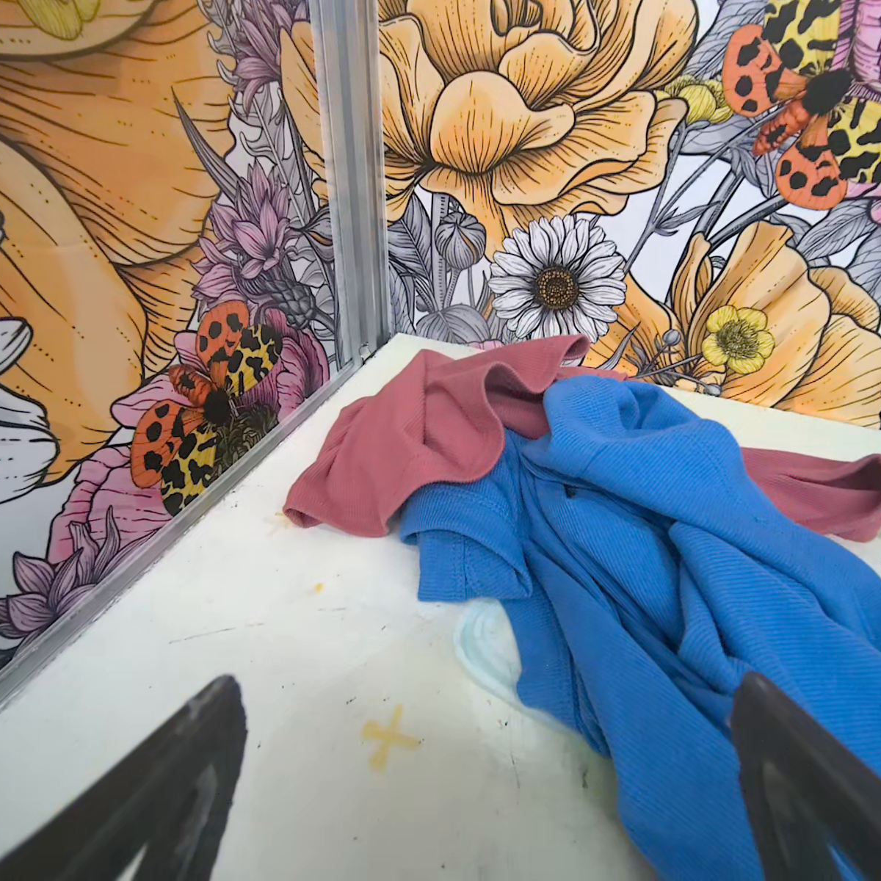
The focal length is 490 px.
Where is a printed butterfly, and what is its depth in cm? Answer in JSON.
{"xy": [236, 346], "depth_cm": 37.1}
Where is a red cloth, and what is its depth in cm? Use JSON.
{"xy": [417, 435], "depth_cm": 27.7}
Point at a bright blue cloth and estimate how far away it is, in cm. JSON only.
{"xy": [662, 589], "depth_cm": 20.0}
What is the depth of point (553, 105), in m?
0.399
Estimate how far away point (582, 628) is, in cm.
20.3
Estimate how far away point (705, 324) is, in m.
0.445
